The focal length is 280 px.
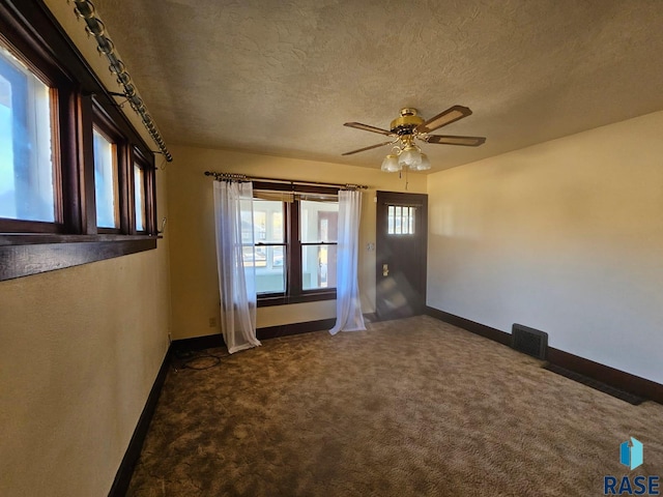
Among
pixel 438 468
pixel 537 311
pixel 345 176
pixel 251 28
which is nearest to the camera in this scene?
pixel 251 28

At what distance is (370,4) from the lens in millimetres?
1282

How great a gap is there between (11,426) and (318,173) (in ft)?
12.1

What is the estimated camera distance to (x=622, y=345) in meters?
2.59

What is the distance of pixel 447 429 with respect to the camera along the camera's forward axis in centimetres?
204

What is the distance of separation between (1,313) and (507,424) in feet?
9.25

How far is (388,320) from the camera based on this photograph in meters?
4.60

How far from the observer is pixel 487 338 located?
384 cm

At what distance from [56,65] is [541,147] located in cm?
408

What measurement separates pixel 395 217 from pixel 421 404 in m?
2.95

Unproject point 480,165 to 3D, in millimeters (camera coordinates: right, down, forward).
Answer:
(2111, -1184, 3932)

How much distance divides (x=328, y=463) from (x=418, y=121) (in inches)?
99.1

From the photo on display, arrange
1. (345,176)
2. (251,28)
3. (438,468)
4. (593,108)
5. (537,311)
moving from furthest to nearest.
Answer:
(345,176), (537,311), (593,108), (438,468), (251,28)

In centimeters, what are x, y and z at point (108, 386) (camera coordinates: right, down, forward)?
(-112, 69, 139)

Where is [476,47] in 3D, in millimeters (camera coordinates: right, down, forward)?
(809, -1128, 1550)

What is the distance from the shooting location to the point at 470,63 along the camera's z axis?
1.70 meters

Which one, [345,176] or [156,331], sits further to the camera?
[345,176]

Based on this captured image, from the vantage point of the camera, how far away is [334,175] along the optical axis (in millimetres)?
4125

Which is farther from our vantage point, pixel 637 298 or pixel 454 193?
pixel 454 193

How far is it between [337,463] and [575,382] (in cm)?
252

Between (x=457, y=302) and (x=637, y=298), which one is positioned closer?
(x=637, y=298)

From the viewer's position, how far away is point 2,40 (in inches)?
31.9

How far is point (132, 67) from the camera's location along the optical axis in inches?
68.9
